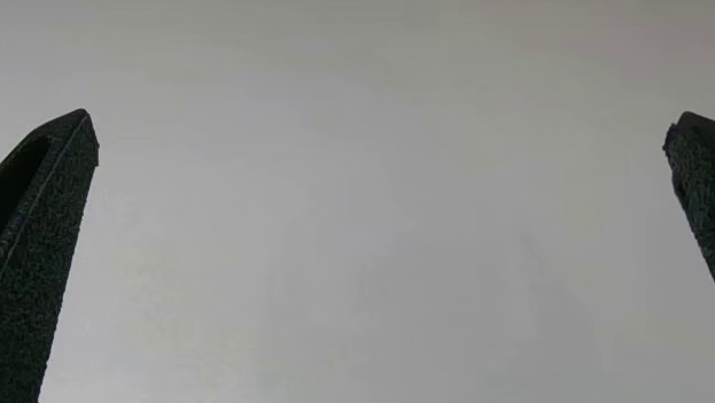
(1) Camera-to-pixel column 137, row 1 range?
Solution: 49.2 cm.
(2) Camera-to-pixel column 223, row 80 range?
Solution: 43.7 cm.
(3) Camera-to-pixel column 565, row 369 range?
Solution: 31.8 cm.
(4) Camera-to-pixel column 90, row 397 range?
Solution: 30.8 cm.
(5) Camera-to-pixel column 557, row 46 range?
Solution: 45.6 cm.
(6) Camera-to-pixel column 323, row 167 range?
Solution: 39.2 cm.
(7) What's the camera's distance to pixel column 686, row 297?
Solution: 34.1 cm.
